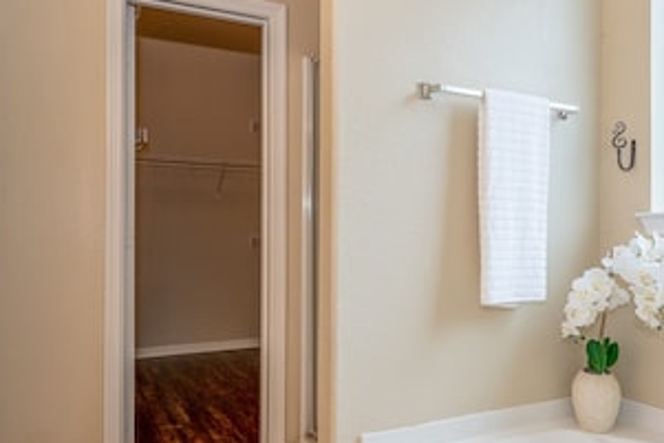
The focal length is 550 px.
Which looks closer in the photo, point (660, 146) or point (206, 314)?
point (660, 146)

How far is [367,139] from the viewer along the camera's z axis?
5.05 feet

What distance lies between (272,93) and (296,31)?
32cm

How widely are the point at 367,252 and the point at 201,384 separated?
2610mm

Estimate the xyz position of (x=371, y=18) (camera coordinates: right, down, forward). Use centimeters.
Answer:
(12, -57, 155)

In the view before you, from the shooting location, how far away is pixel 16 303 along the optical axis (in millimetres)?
2081

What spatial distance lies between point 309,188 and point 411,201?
0.95 metres

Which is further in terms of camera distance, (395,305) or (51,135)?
(51,135)

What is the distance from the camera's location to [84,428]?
217 cm

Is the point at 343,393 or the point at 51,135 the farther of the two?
the point at 51,135

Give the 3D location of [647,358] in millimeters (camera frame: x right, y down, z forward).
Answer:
(1065, 460, 1750)

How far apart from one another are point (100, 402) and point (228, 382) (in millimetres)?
1666

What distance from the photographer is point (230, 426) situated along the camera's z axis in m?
2.92

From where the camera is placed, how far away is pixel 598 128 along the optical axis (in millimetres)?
1918

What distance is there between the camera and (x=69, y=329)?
7.08 ft

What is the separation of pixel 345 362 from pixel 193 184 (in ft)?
11.4

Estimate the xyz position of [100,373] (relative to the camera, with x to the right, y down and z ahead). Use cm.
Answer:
(-89, 60, 219)

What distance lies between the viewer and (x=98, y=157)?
7.22 ft

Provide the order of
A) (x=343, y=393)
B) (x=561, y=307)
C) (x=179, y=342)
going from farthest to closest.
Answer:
(x=179, y=342), (x=561, y=307), (x=343, y=393)

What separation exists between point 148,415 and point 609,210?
2625 millimetres

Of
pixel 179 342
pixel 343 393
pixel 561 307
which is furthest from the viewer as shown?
pixel 179 342

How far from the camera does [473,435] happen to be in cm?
167

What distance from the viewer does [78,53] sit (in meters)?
2.17
